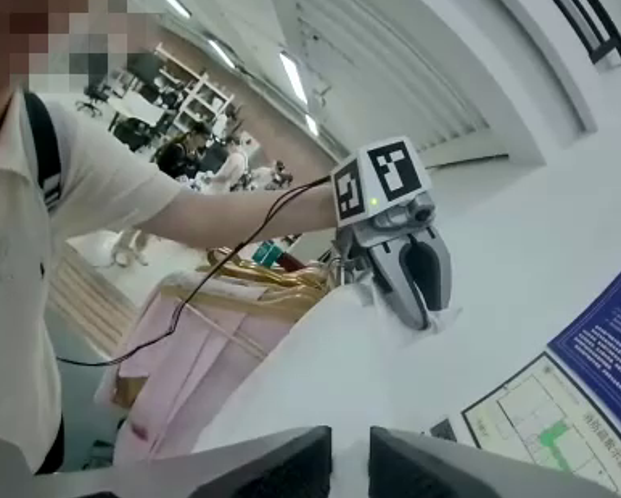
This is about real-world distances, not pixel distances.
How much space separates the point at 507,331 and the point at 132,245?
3512 millimetres

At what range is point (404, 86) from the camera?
180.1cm

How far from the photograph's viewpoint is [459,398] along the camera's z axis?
15.15 inches

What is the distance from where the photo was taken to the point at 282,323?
1.364 feet

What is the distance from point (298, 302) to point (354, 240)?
0.600 feet

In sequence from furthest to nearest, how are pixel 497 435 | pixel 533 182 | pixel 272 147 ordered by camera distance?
pixel 272 147, pixel 533 182, pixel 497 435

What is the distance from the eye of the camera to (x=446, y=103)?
1527 mm

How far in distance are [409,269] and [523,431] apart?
0.349 meters

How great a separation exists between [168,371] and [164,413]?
14.8 centimetres

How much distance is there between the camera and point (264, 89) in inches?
194.72

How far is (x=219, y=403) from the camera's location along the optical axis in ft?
1.516

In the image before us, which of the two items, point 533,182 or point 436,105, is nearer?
point 533,182

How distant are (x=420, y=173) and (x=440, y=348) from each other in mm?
510

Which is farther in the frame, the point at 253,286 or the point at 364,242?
the point at 253,286

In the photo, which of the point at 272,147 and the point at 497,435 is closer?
the point at 497,435

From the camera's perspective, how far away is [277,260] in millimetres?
542

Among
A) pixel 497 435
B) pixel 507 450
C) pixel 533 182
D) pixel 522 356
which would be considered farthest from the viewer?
pixel 533 182

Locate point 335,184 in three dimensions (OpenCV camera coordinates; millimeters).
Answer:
(26, -71, 270)

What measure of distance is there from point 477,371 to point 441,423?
0.139m

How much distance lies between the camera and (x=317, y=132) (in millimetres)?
5306

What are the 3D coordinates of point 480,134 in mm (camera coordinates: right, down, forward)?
(1054, -803, 1346)

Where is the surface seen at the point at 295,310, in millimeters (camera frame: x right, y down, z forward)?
(-27, 101, 398)

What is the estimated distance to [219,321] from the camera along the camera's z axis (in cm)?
42.2
